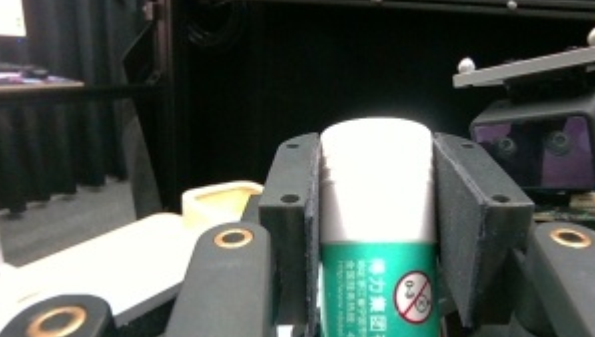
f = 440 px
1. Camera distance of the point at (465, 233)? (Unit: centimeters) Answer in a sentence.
In camera coordinates, the point at (465, 233) has a depth of 8.0 cm.
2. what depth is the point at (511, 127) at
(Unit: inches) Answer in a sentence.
Relative to the camera, the point at (511, 127) sits at a depth of 5.8 in.
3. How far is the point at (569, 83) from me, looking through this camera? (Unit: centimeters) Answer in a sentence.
The z-distance from the camera to the point at (569, 83) is 14.1 cm.
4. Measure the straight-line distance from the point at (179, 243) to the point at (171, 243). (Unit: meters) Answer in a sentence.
The distance from the point at (179, 243) to the point at (171, 243) is 0.010 m.
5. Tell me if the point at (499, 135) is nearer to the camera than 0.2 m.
yes
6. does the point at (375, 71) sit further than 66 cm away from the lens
yes
